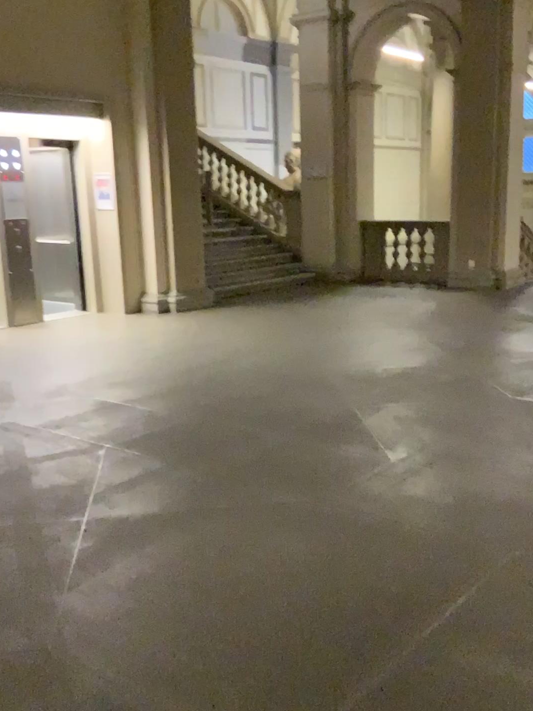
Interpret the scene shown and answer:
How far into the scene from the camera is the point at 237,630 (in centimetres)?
287

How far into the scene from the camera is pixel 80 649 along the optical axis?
2.78 metres

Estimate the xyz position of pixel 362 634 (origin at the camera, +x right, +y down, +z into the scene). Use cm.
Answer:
(34, 98, 280)

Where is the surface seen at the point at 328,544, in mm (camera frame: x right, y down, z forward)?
(273, 835, 3531)

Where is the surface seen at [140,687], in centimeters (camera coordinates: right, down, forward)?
(-40, 105, 256)

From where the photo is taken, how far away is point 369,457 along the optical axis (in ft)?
15.1

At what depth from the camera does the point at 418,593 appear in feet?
10.1

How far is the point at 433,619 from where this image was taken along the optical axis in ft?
9.44

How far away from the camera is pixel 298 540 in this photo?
3.58 meters

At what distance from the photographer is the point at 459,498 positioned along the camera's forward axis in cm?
397

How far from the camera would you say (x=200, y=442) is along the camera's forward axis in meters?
4.96

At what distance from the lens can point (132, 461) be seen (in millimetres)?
4640
